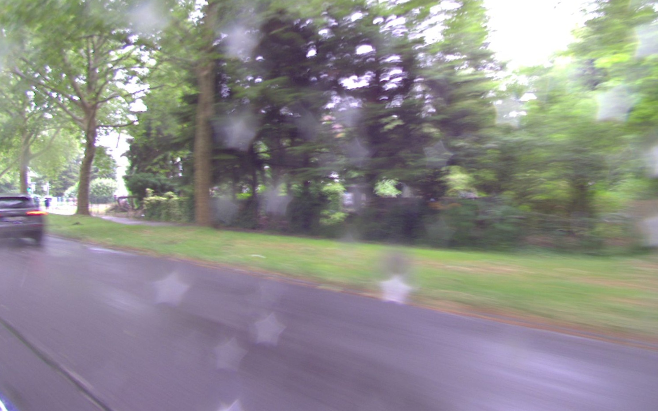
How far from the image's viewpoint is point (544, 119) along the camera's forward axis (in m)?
14.2

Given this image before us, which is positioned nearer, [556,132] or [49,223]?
[49,223]

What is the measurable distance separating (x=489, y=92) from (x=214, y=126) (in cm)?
1067

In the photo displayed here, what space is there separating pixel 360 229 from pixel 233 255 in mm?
9119

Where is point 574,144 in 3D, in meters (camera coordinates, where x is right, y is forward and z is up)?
(7.44, 12.94, 1.81)

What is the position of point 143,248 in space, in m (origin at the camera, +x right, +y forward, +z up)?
(-4.87, 11.97, -1.10)

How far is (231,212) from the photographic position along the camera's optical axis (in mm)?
25303

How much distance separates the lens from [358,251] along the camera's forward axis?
9.40m

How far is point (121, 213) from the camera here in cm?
3922

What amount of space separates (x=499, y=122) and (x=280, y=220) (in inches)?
459

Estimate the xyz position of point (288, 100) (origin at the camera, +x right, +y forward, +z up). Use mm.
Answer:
(-1581, 17178, 3998)

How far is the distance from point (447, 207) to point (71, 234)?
45.0 ft

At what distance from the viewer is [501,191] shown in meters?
15.7

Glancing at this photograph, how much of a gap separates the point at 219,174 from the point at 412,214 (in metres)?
8.36

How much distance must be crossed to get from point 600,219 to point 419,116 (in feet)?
20.7

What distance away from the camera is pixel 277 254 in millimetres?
9331

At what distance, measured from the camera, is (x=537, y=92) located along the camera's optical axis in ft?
53.4

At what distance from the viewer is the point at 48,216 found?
13.7 m

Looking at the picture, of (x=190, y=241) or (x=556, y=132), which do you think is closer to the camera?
(x=190, y=241)

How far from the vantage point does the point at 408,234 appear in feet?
54.7

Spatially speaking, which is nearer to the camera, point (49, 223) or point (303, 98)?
point (49, 223)

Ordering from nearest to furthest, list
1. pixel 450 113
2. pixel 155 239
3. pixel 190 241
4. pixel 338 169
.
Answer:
pixel 190 241 → pixel 155 239 → pixel 338 169 → pixel 450 113

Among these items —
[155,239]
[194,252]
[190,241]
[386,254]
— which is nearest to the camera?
[386,254]
